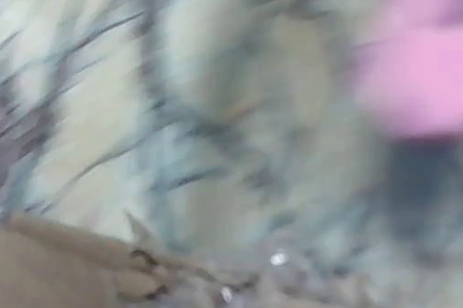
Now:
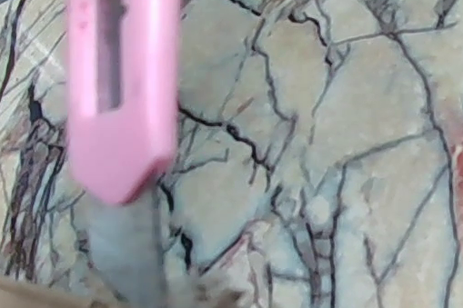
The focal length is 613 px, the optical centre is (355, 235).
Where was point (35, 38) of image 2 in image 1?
[8, 6]
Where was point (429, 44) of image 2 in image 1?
hidden
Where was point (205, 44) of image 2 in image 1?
[203, 32]
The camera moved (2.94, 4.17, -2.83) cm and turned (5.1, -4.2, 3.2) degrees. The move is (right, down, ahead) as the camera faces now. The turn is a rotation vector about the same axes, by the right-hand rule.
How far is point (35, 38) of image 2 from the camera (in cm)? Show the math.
In image 1: (8, 6)
Lens distortion: too large to triangulate
Depth by eye ~ 46.0 cm
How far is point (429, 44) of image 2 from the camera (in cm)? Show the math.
In image 1: hidden, so can't triangulate
Depth by eye ~ 32.9 cm
